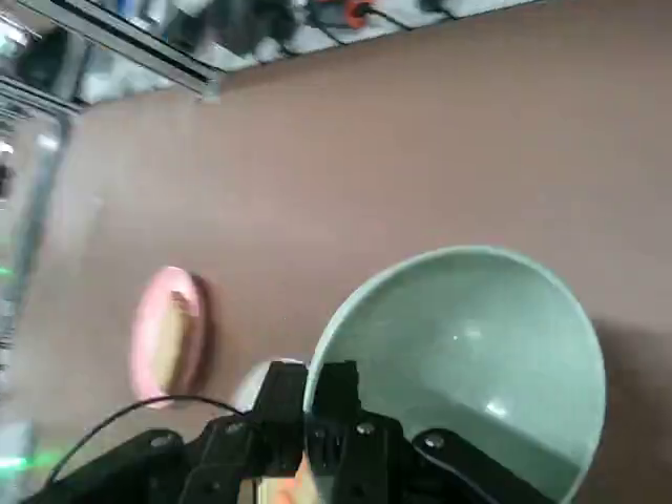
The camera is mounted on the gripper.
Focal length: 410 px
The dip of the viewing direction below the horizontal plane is 45°.
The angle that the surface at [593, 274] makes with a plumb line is 90°.
